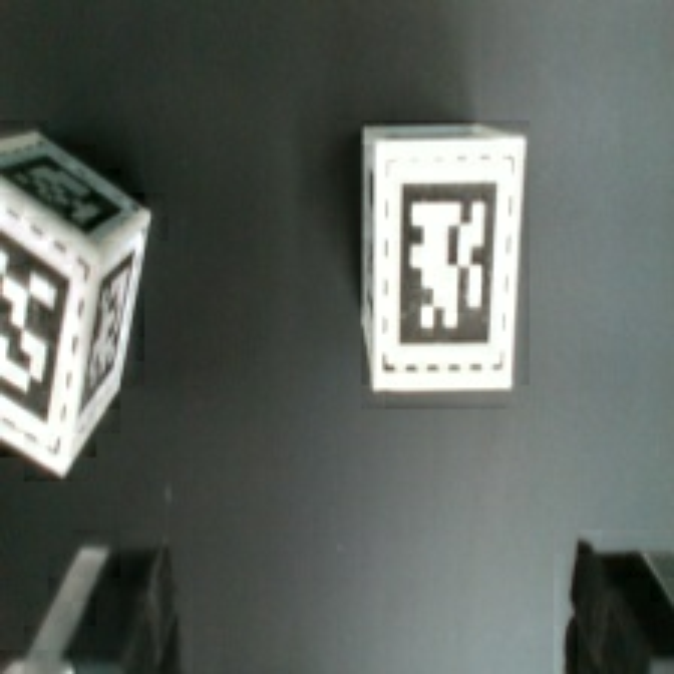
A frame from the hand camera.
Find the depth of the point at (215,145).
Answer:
0.123 m.
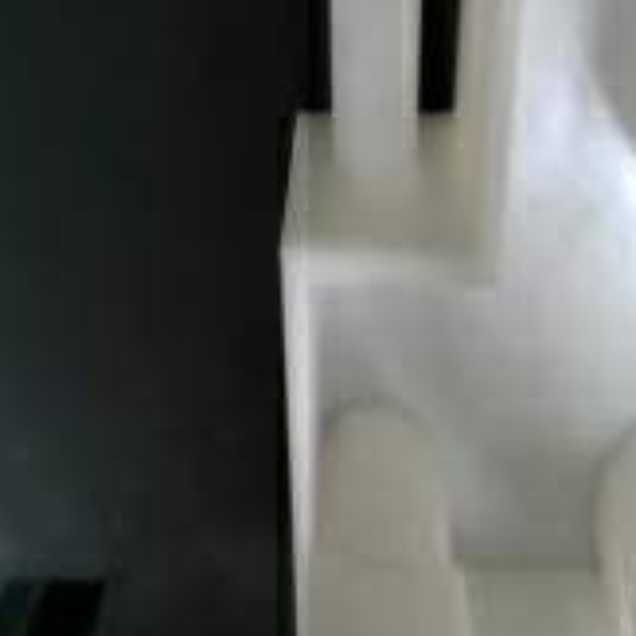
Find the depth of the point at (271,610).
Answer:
0.171 m.
